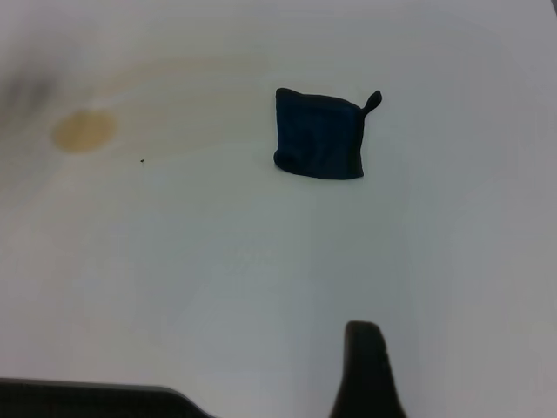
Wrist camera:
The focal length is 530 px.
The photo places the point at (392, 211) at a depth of 554 mm.
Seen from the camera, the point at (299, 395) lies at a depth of 454 mm.
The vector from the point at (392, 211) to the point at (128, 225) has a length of 274 mm.
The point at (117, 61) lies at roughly 679 mm from the camera.
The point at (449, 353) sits 472 mm from the camera.
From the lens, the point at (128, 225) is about 548 mm away.
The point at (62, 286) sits 511 mm from the camera.
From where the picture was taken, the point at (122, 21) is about 720 mm away.
